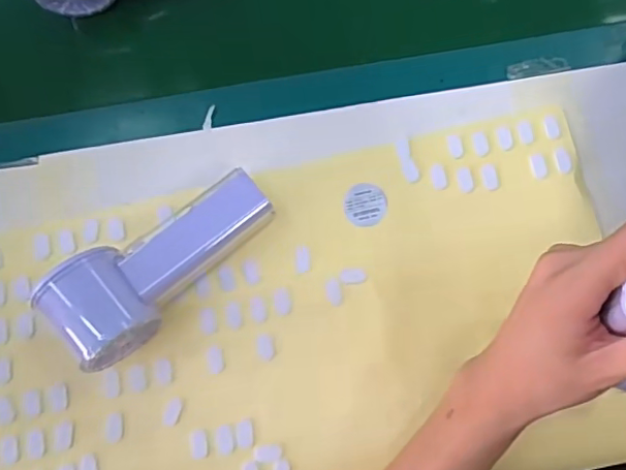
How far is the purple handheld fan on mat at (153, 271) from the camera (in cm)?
37.6
